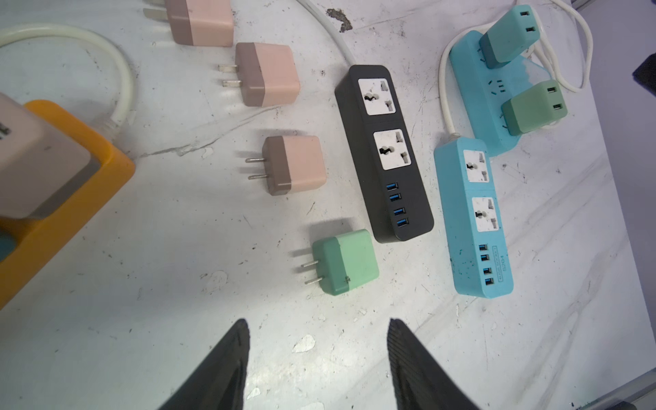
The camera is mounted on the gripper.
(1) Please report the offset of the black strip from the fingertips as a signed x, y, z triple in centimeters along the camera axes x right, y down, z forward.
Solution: [6.0, -9.4, 12.4]
